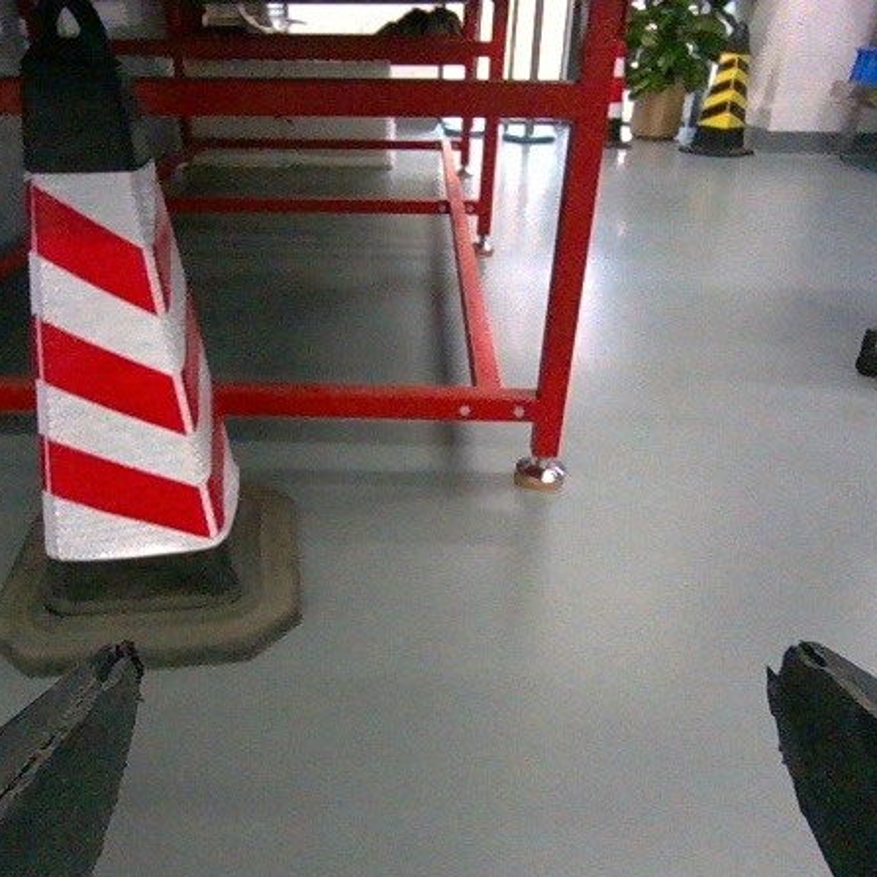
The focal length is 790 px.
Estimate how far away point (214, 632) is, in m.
0.900
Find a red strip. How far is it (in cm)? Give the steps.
Position in the image: (81, 246)
Edges: (79, 276), (105, 230)
Span in pixels = √((105 - 79)² + (276 - 230)²) = 53 px
Physical span ≈ 5.2 cm
Depth = focal length · physical span / span in pixels = 790 · 5.2 / 53 = 77.5 cm
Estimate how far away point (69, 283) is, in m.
0.772
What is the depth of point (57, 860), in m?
0.082
